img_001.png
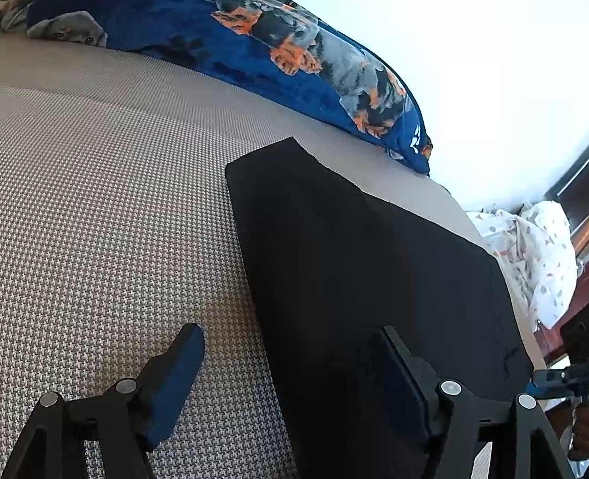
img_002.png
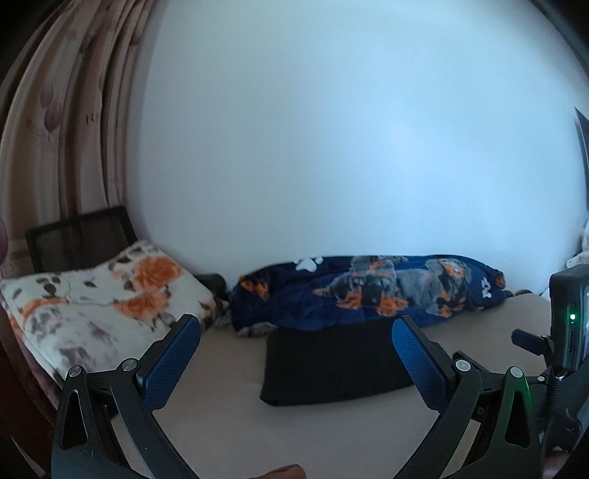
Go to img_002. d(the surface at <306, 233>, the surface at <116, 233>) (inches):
23.5
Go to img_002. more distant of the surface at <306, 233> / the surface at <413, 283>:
surface at <306, 233>
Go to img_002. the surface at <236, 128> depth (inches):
23.1
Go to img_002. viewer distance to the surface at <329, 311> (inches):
21.5
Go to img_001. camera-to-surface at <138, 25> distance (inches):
10.6
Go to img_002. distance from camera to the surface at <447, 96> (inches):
18.3
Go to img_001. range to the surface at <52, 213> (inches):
3.9
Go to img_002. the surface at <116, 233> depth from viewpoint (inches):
21.1
